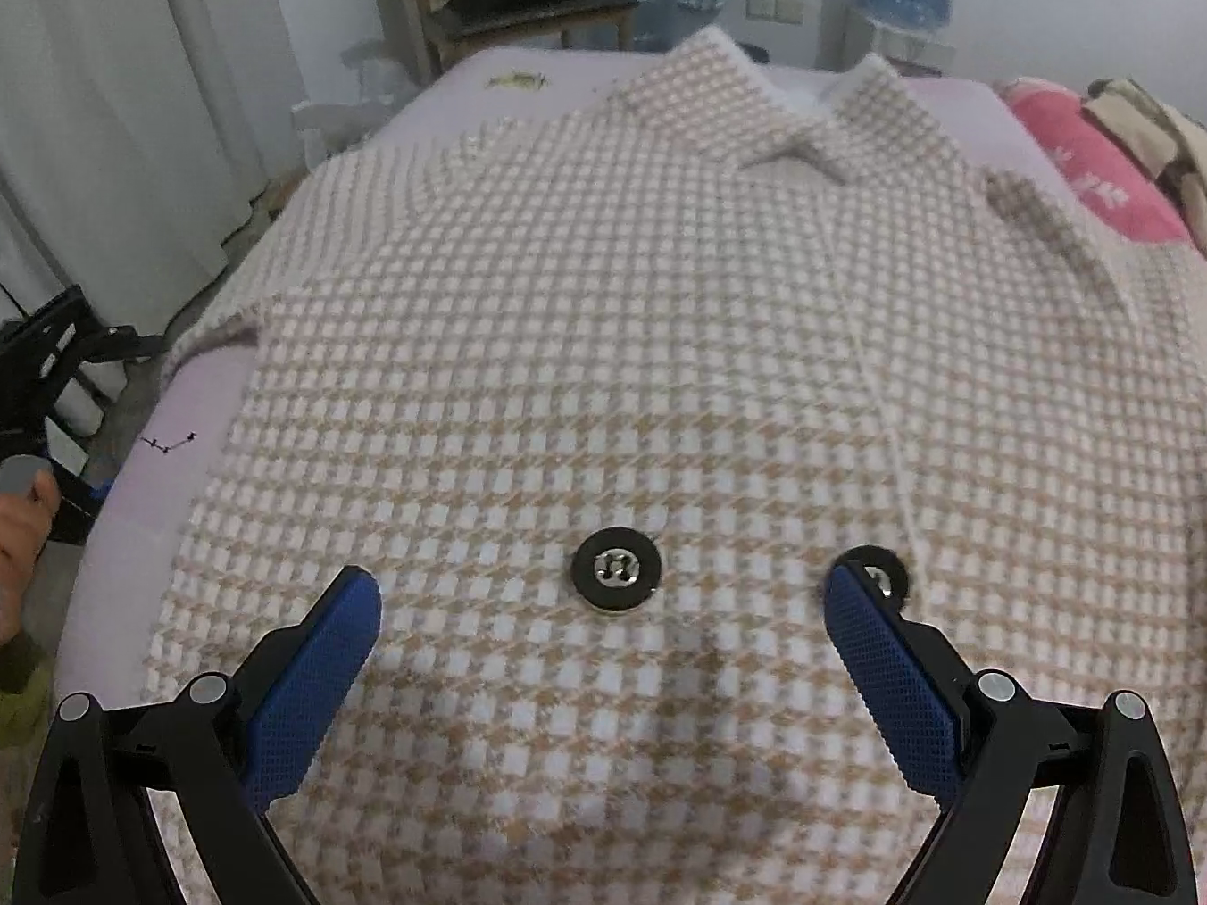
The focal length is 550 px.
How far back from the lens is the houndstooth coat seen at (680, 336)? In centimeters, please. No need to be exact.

It's roughly 21cm from the lens.

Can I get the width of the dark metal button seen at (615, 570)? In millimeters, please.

27mm or so.

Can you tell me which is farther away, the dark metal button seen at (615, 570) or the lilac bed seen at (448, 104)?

The lilac bed is the more distant one.

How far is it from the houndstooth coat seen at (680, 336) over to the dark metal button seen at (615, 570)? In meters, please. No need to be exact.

Best guess: 0.10m.

